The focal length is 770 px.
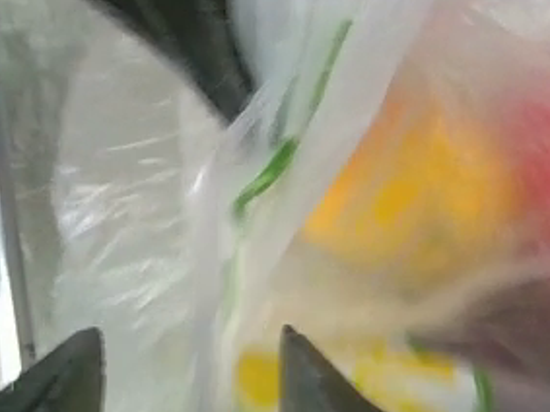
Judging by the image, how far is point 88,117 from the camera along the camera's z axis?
386 mm

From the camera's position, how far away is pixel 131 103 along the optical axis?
0.376m

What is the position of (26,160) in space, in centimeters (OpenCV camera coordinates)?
(-13.2, -2.4, 39.8)

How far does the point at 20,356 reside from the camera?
0.372 metres

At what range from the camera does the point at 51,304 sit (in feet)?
1.224

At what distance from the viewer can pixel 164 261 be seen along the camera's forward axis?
13.80 inches

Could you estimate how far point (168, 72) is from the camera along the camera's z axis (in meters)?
0.370

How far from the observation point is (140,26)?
16.6cm

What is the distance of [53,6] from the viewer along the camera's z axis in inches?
16.18

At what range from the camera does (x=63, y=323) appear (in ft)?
1.206

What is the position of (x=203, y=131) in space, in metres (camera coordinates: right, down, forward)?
(-0.034, -0.034, 0.356)
